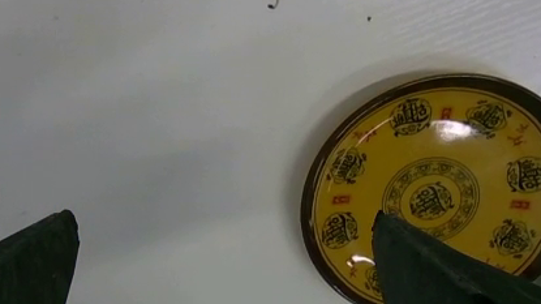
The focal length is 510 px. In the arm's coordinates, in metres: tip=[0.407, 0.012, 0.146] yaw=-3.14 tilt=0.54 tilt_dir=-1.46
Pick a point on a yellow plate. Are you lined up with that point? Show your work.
Yellow plate: pixel (437, 189)
Going straight down, the gripper lands at: (247, 112)
Error right in the picture ≈ 0.107 m
Error up in the picture ≈ -0.044 m
Picture right, in the arm's axes = (cos(yaw), sin(yaw)) = (cos(-3.14), sin(-3.14)) = (-1.000, -0.002)
Picture up, in the arm's axes = (-sin(yaw), cos(yaw)) = (0.002, -1.000)
Move = error right · picture right + error up · picture up = 0.107 · (-1.000, -0.002) + (-0.044) · (0.002, -1.000) = (-0.107, 0.044) m
Goal = tip + move = (0.407, 0.012) + (-0.107, 0.044) = (0.300, 0.056) m
Length of the move = √((-0.107)² + 0.044²) = 0.116 m
Lined up (within 0.02 m)? 0.116 ≥ 0.02, so no
